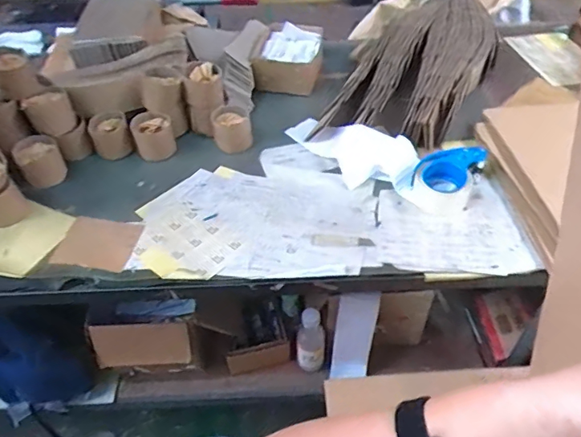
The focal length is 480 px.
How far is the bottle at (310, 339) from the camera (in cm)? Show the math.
Edge pixels: (310, 307), (310, 371)
Actual span ≈ 14.6 cm
Span in the image = 371 - 307 = 64 px
Distance = focal length · actual span / span in the image = 480 · 14.6 / 64 = 109.5 cm
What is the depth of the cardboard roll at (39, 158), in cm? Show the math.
Edge pixels: (28, 136), (51, 186)
Actual span ≈ 11.9 cm
Span in the image = √((51 - 28)² + (186 - 136)²) = 55 px
Distance = focal length · actual span / span in the image = 480 · 11.9 / 55 = 103.9 cm
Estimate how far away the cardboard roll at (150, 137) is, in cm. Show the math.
Edge pixels: (146, 111), (161, 161)
Actual span ≈ 11.5 cm
Span in the image = √((161 - 146)² + (161 - 111)²) = 52 px
Distance = focal length · actual span / span in the image = 480 · 11.5 / 52 = 106.2 cm
